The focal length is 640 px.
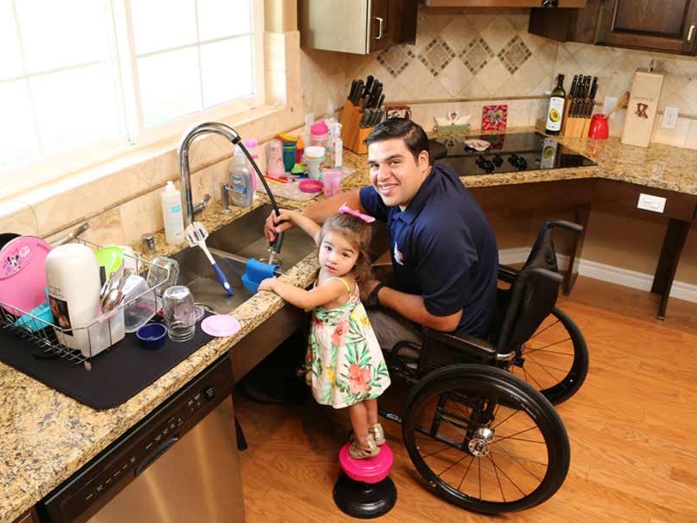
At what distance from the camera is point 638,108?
3315 millimetres

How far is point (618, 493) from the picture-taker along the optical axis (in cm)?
234

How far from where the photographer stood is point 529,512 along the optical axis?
2274 millimetres

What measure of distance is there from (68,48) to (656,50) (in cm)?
247

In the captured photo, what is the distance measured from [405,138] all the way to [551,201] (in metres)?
1.38

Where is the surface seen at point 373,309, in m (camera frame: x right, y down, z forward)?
(0.09, 0.17, 2.30)

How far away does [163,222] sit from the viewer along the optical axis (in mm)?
2244

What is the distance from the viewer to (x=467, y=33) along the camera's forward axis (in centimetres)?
335

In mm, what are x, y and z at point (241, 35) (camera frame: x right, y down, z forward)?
(-434, -912, 2594)

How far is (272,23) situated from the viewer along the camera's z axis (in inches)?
105

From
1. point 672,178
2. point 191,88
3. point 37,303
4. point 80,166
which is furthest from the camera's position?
point 672,178

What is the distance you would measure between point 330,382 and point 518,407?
0.61 meters

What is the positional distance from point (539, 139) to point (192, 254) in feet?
6.97

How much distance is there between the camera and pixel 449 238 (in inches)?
77.0

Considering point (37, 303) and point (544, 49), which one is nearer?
point (37, 303)

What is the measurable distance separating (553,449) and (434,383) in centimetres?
41

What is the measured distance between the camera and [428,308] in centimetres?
204

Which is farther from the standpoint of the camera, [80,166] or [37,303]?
[80,166]

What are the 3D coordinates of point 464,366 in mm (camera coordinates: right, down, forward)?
(363, 329, 2004)

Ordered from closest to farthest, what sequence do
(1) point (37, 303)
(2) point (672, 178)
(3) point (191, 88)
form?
(1) point (37, 303) < (3) point (191, 88) < (2) point (672, 178)

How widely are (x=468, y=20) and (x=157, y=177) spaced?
195 centimetres

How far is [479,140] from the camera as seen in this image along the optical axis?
342 cm

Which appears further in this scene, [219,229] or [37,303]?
[219,229]
